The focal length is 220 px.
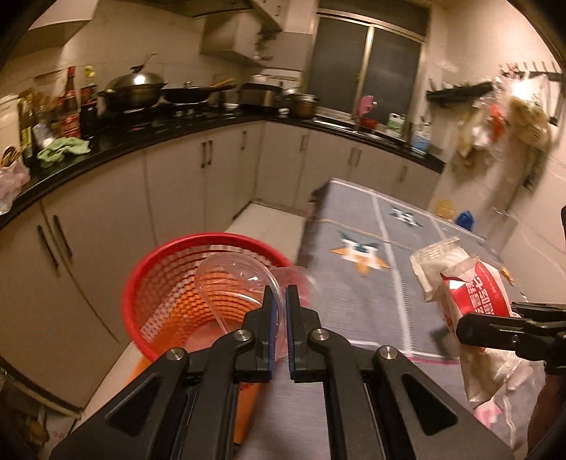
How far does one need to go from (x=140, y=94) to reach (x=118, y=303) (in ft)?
2.719

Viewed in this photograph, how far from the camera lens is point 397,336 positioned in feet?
0.690

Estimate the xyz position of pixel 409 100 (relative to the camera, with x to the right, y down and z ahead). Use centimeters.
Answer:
(123.3, -130.0, 152.9)

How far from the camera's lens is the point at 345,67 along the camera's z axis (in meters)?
1.548

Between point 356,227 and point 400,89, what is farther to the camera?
point 400,89

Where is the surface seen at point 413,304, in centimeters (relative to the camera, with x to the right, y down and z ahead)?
(18.8, 9.9, 25.6)

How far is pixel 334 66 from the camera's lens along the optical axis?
1571 millimetres

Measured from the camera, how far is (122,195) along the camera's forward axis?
1.788 ft

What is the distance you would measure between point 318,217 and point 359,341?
0.268 m

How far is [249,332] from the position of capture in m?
0.081

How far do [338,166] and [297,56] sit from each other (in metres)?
1.210

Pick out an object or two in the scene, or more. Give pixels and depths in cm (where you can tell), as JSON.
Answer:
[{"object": "red basket", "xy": [149, 283], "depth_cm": 23.6}, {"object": "thin clear plastic container", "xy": [234, 280]}, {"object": "table", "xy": [354, 304], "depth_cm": 24.2}, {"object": "red-and-white wet-wipe pouch", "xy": [478, 294]}]

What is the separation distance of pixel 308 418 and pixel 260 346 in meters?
0.124

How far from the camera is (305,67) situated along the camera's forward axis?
160.1cm

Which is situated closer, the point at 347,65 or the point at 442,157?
the point at 442,157

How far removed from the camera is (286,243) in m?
1.524

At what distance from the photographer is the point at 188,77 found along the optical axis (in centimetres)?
115.0

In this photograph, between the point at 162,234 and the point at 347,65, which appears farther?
the point at 347,65
